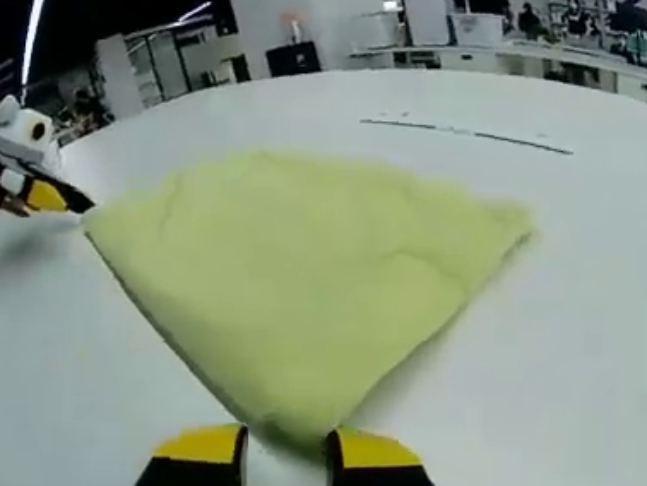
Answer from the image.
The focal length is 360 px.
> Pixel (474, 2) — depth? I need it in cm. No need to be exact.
308 centimetres
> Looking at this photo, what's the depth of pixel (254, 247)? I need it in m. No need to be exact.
0.23 metres
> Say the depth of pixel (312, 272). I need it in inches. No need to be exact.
8 inches
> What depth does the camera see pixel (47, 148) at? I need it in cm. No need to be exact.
34 centimetres
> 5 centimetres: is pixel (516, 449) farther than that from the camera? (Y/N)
Y
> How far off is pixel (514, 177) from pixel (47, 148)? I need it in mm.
509 millimetres
